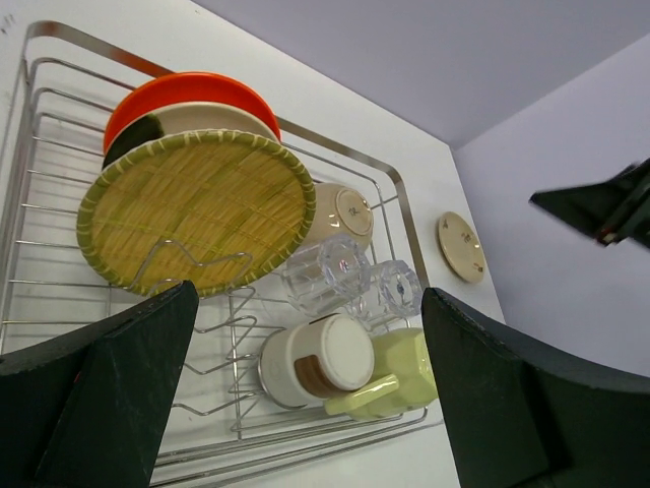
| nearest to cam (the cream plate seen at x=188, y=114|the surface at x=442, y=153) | cream plate seen at x=188, y=114 |
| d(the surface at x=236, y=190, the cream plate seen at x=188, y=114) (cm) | 7 |
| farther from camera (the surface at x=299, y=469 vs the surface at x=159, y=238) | surface at x=299, y=469 |
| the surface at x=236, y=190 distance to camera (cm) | 30 |
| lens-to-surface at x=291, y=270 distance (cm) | 38 |
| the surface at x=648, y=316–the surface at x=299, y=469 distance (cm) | 67 |
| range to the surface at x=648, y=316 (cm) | 69 |
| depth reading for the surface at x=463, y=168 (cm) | 99 |
